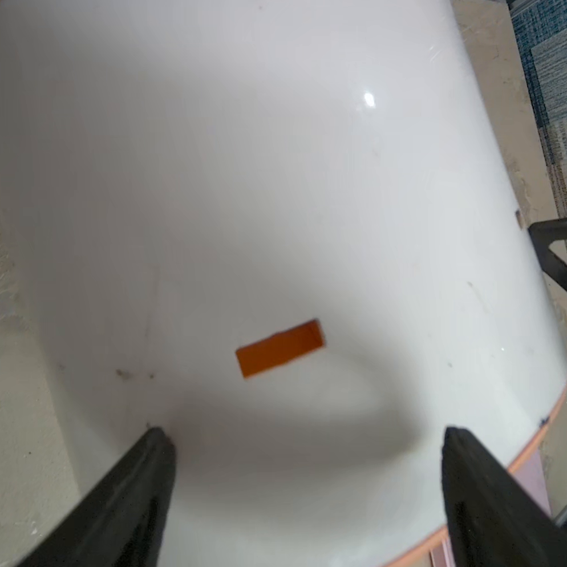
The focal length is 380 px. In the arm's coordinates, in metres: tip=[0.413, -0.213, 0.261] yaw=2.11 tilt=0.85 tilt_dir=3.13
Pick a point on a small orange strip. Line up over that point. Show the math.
Small orange strip: at (286, 345)
Going straight down, the gripper lands at: (317, 448)
Error right in the image ≈ -0.010 m
Error up in the image ≈ 0.024 m
Image right, in the arm's axes = (cos(yaw), sin(yaw)) = (cos(2.11), sin(2.11)) = (-0.513, 0.858)
Image up, in the arm's axes = (-sin(yaw), cos(yaw)) = (-0.858, -0.513)
Move = error right × image right + error up × image up = -0.010 × (-0.513, 0.858) + 0.024 × (-0.858, -0.513) = (-0.015, -0.021) m
New position = tip + move = (0.413, -0.213) + (-0.015, -0.021) = (0.398, -0.234) m
Length of the move = √((-0.015)² + (-0.021)²) = 0.026 m
Lined up before moving (within 0.02 m)? 0.026 ≥ 0.02, so no
